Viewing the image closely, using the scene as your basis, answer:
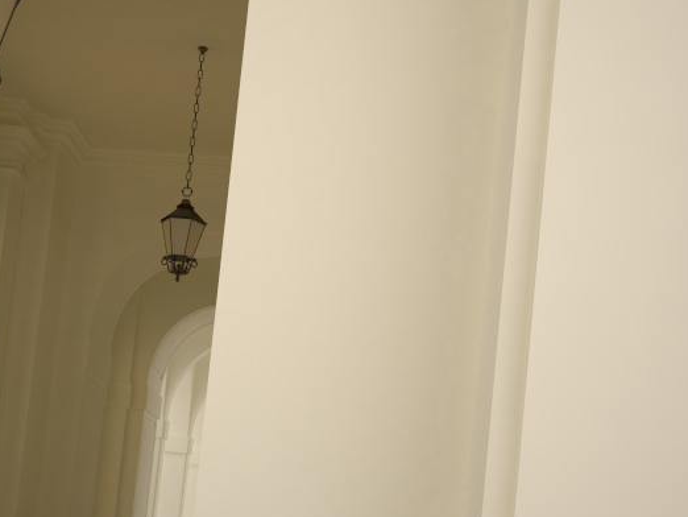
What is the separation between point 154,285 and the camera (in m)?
20.5

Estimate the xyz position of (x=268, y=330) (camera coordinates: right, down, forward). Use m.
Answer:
(-0.16, 0.15, 2.43)

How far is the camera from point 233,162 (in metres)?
2.52

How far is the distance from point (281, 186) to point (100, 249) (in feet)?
45.5

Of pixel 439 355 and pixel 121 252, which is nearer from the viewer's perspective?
pixel 439 355

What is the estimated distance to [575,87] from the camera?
83.8 inches

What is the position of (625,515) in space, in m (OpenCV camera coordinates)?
(0.47, 0.43, 1.94)

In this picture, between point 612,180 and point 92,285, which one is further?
point 92,285

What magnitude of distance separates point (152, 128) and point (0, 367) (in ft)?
12.0

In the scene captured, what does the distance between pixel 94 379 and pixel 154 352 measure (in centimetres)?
403

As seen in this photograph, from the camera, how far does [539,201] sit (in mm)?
2114

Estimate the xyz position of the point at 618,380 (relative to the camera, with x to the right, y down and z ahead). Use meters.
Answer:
(0.46, 0.21, 2.00)

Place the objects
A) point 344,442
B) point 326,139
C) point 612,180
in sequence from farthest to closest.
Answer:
point 326,139 → point 344,442 → point 612,180

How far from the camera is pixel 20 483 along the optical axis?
14.2m

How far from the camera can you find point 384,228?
8.14 ft

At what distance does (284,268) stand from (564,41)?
2.32 ft

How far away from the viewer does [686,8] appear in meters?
2.16

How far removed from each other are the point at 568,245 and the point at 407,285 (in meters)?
0.47

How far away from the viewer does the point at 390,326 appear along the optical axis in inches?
95.7

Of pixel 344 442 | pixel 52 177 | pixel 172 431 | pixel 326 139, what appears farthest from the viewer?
pixel 172 431

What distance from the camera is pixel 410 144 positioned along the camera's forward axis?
2527 mm

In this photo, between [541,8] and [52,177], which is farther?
[52,177]

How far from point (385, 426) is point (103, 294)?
14.1 meters
